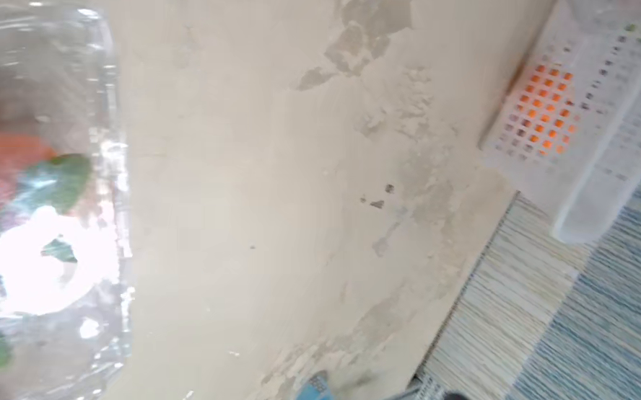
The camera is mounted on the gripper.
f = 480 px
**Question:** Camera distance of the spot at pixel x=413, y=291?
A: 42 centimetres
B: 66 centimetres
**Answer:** B

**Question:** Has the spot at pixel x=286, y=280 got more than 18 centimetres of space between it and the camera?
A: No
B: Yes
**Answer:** B

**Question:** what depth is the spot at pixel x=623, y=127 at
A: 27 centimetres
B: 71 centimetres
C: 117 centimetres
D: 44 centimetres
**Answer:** B

